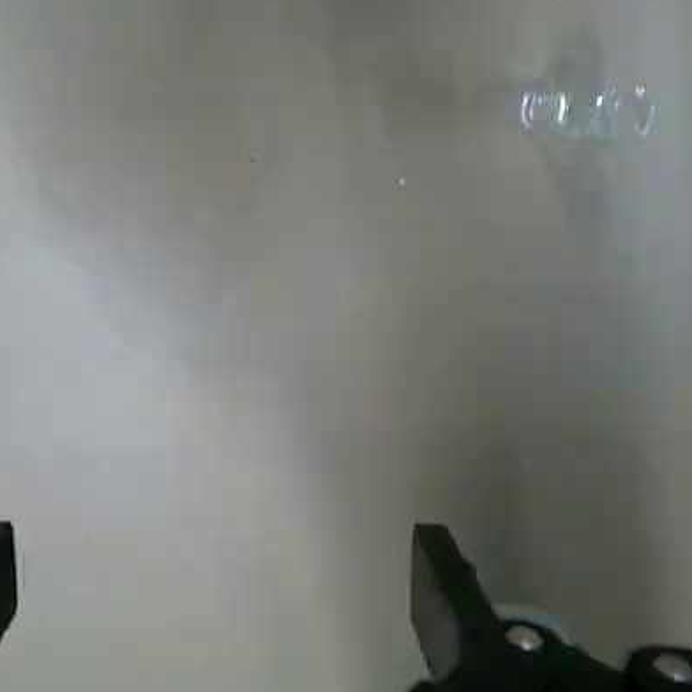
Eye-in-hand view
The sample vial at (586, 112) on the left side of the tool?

no

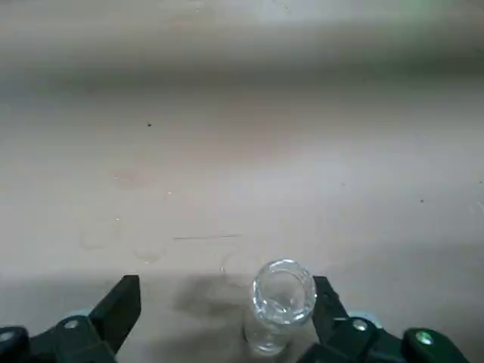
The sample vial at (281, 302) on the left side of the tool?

no

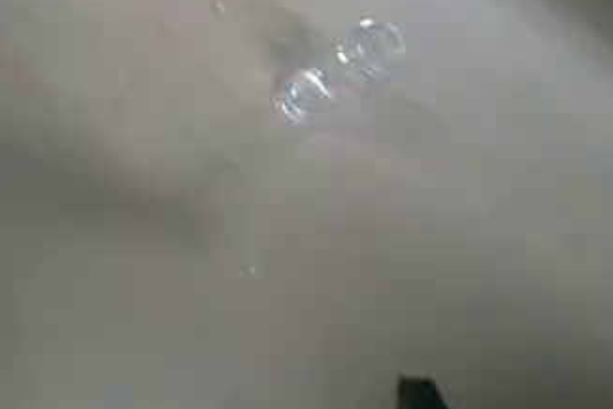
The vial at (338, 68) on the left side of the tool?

no

